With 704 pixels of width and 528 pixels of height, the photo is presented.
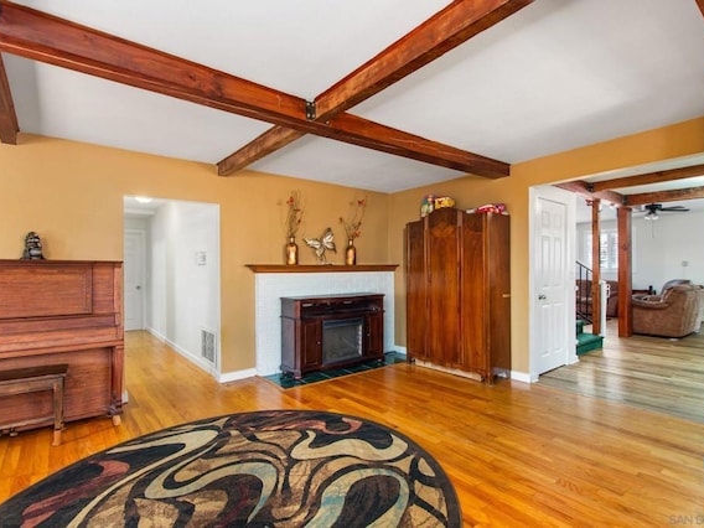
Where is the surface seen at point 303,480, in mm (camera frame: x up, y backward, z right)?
(-1291, -2235, -289)

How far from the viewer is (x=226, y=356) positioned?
440 cm

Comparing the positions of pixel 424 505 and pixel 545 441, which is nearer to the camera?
pixel 424 505

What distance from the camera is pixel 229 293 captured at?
446 cm

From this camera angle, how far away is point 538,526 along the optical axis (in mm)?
1843

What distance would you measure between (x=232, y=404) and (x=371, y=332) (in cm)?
207

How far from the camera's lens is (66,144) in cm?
349

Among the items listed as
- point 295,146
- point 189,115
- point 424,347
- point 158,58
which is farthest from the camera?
point 424,347

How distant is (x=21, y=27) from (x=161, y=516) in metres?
2.43

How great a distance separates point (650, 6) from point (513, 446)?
8.86ft

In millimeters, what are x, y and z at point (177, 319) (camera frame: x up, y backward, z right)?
(-856, -5884, -2694)

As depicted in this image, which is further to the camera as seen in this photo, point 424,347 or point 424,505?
point 424,347

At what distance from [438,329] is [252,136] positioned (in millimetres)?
3037

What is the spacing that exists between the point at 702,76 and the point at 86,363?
504cm

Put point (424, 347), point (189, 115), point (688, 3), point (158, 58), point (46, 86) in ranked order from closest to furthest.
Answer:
point (688, 3), point (158, 58), point (46, 86), point (189, 115), point (424, 347)

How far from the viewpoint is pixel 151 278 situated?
24.7 ft

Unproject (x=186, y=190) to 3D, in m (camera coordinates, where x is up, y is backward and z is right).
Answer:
(0.80, -4.13, -1.80)

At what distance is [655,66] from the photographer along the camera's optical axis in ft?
7.10

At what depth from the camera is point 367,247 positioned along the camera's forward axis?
572cm

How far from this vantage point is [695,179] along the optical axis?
16.9 ft

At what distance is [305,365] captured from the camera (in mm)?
4462

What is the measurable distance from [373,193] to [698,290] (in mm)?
6035

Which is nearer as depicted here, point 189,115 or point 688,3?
point 688,3
